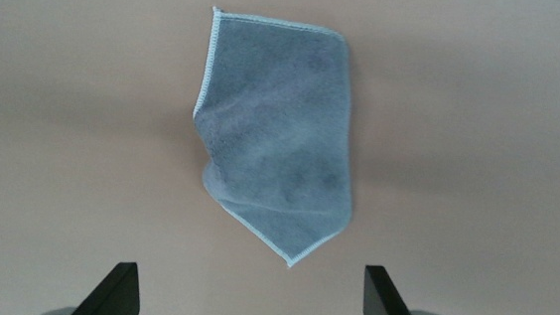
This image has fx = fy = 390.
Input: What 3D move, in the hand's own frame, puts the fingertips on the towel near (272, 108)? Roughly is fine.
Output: 1 cm to the right, then 6 cm up, then 18 cm forward
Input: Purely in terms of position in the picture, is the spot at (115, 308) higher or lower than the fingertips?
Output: lower
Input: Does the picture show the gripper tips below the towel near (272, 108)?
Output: yes
